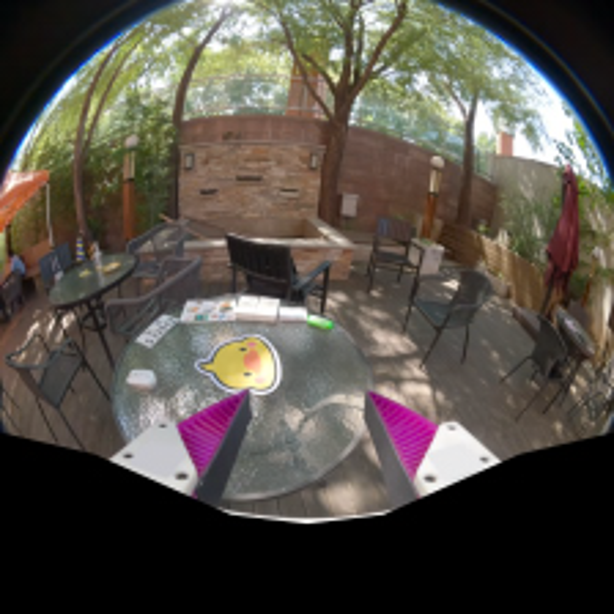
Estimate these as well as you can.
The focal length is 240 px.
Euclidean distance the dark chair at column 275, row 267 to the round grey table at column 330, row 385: 3 ft
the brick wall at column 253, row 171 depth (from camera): 12 ft
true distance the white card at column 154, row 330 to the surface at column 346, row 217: 15 ft
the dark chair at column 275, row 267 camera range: 4 ft
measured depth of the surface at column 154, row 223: 10 ft
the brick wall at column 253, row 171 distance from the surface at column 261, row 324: 12 ft
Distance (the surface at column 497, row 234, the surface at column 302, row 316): 23 ft
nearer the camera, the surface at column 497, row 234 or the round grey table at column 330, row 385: the round grey table at column 330, row 385
